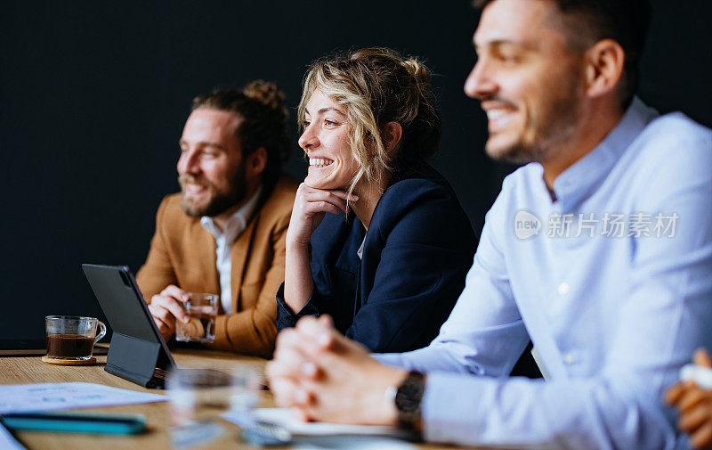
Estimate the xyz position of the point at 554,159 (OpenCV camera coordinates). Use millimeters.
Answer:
(337, -112, 1217)

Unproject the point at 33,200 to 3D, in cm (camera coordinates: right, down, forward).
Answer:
(-168, -13, 372)

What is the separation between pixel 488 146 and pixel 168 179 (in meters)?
3.09

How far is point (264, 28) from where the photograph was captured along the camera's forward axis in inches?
163

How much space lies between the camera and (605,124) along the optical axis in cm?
119

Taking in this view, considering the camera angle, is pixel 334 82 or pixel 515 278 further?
pixel 334 82

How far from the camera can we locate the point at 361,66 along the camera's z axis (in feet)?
6.68

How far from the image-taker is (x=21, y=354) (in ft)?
5.72

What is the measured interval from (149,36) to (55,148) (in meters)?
0.79

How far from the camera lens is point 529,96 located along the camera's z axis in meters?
1.15

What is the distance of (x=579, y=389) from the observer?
897mm

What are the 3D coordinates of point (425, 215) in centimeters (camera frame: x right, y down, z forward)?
(17, -2, 176)

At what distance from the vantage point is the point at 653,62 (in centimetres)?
297

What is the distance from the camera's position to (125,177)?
3.94m

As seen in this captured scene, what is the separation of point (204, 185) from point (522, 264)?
1903 mm

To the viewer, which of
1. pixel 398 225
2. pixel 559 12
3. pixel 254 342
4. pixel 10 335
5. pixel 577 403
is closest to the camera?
pixel 577 403

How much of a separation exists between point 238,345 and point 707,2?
2.25 m

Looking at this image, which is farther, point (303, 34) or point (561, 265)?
point (303, 34)

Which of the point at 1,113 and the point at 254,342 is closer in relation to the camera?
the point at 254,342

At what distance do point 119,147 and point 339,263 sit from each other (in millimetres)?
2288

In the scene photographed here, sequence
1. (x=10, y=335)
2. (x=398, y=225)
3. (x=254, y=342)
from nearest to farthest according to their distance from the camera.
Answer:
(x=398, y=225) < (x=254, y=342) < (x=10, y=335)

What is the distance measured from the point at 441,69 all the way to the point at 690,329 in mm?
3538

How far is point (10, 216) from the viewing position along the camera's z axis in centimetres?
367
